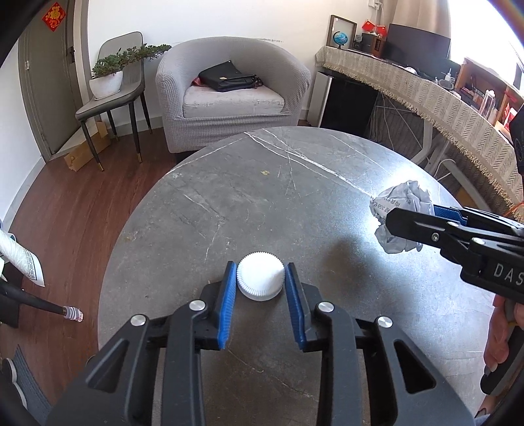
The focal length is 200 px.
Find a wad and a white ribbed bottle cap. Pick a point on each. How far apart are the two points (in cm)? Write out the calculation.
Wad: pixel (405, 199), depth ≈ 11.4 cm
White ribbed bottle cap: pixel (260, 276), depth ≈ 11.9 cm
Offset across the image ≈ 11.3 cm
Depth offset = 11.9 - 11.4 = 0.5 cm
Straight-line distance = √(offset across the image² + depth offset²) = √(11.3² + 0.5²) = 11.3 cm
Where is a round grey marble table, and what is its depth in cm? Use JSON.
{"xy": [278, 183], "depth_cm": 19.3}
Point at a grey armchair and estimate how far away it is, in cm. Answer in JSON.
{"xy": [229, 91], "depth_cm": 86.2}
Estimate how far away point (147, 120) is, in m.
1.172
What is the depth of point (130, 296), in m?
0.109
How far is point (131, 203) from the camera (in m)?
0.825
